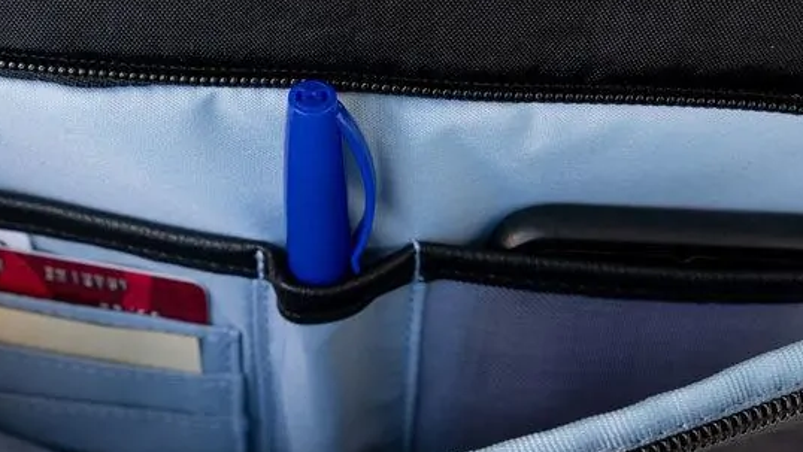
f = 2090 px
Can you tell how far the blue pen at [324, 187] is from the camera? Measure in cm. Roughly 40.5 cm
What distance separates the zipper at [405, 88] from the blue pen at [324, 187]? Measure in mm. Roughly 25 mm
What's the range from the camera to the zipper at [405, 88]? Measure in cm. Roughly 40.2 cm
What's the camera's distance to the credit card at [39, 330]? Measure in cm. Roughly 46.3 cm
